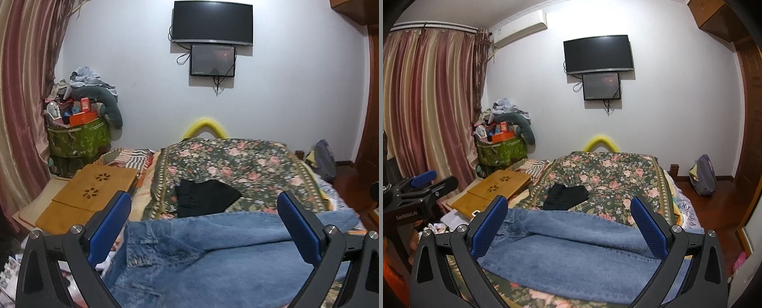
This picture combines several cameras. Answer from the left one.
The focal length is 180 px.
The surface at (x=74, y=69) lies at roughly 57.9 inches from the camera.
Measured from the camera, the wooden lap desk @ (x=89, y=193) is 26.4 inches away.
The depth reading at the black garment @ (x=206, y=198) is 25.7 inches.
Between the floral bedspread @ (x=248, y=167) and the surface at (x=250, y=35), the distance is 47.6 inches.
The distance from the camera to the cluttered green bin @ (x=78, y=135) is 50.6 inches.
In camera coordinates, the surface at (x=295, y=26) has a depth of 45.1 inches.
